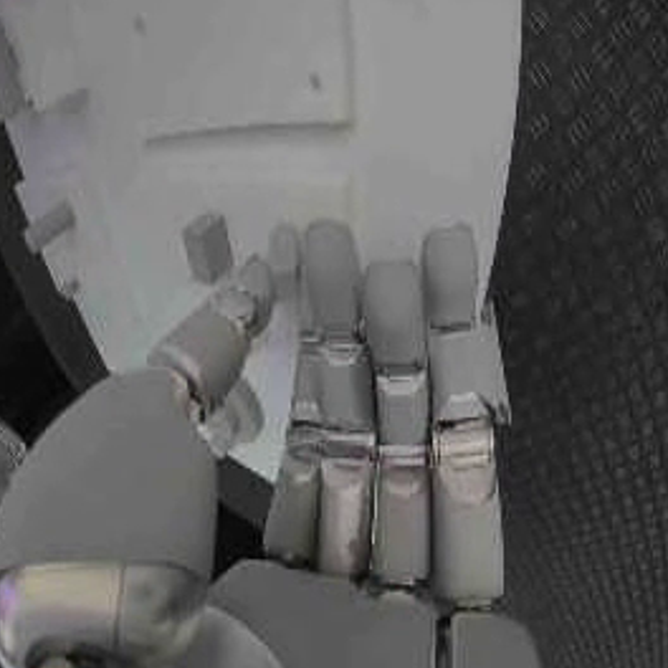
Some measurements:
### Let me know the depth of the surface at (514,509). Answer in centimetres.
16.9 cm or so.

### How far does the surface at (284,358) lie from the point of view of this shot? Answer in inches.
7.3 in from the camera.

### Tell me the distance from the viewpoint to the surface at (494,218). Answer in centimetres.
Estimated at 10.5 cm.

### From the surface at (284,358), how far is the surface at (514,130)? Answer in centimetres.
I get 13.8 cm.

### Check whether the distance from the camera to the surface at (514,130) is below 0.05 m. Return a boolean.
false

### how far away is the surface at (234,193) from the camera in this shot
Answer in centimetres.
Roughly 13.3 cm from the viewpoint.

